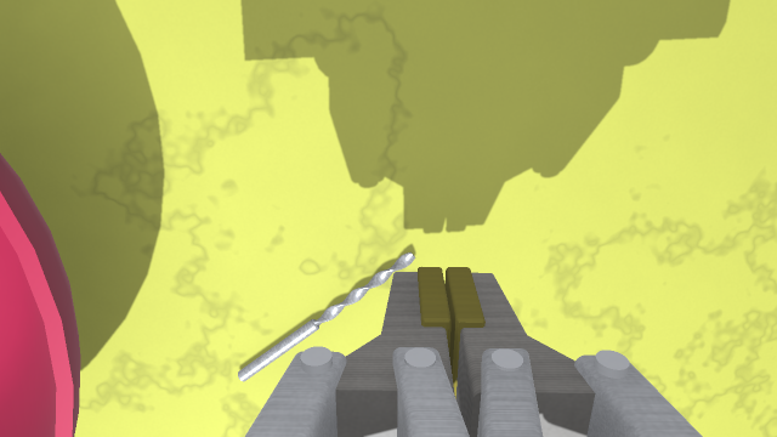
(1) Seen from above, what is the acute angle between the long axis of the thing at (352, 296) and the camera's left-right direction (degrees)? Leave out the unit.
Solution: 36
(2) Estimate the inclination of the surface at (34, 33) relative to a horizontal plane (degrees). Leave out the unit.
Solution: 0
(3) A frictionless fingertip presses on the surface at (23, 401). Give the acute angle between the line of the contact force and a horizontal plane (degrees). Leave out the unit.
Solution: 45
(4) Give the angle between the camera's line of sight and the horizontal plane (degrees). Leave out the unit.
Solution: 75
